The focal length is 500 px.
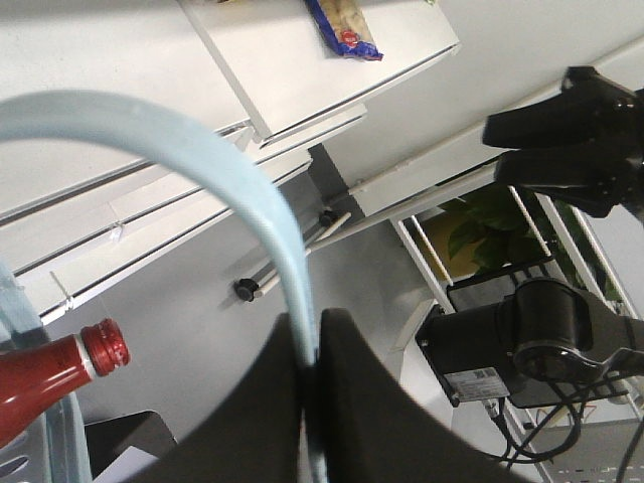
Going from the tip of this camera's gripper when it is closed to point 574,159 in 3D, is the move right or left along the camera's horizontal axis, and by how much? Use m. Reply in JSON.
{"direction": "right", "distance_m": 0.165}

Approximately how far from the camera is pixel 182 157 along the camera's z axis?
0.09 metres

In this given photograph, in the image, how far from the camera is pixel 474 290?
1282mm

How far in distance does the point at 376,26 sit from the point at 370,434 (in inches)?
36.21

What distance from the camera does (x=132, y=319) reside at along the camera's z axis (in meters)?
1.09

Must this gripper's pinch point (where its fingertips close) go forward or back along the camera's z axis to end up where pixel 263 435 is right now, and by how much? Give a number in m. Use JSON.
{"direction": "back", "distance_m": 0.051}

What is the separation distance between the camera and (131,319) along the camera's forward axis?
1.09m

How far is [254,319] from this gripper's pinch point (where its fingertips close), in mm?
1276

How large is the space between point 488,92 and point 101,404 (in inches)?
49.65

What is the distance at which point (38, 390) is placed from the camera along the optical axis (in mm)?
252

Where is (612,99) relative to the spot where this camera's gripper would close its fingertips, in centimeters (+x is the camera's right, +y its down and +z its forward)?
(20.0, -10.8, 21.5)

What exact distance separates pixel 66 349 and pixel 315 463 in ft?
0.69

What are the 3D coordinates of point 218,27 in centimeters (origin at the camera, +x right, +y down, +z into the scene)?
(-10.3, -21.6, 57.5)

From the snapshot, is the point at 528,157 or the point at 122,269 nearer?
the point at 528,157

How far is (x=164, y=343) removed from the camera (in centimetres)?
113.6

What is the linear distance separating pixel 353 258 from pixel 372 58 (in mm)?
1116

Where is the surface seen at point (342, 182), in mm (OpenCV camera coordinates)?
(117, -123, 1773)

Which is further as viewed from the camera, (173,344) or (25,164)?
(173,344)

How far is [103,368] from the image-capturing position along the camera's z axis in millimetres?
272

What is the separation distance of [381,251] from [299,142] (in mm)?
953

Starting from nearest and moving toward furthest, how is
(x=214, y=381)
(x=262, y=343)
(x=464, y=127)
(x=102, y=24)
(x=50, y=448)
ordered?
(x=50, y=448)
(x=102, y=24)
(x=214, y=381)
(x=262, y=343)
(x=464, y=127)

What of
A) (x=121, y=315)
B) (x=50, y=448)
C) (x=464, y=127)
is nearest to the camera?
(x=50, y=448)

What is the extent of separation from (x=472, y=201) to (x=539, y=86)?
52.4 cm

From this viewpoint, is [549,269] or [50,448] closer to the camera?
[50,448]

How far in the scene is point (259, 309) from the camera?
138.8 cm

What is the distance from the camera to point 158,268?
1179mm

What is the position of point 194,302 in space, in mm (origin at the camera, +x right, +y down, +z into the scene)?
(-282, 209, 1233)
